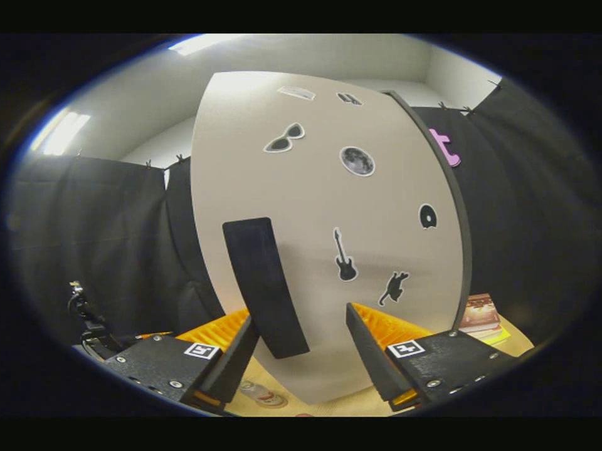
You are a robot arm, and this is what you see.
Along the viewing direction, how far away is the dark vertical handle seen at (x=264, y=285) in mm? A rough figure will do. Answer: 115 mm.
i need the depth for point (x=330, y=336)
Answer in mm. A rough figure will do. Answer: 143 mm.
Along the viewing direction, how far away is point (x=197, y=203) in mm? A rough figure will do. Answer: 137 mm.
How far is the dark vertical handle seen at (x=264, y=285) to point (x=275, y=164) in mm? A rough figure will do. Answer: 111 mm.
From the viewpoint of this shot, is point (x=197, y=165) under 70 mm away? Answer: Nope.
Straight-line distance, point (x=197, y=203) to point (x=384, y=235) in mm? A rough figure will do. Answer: 168 mm.
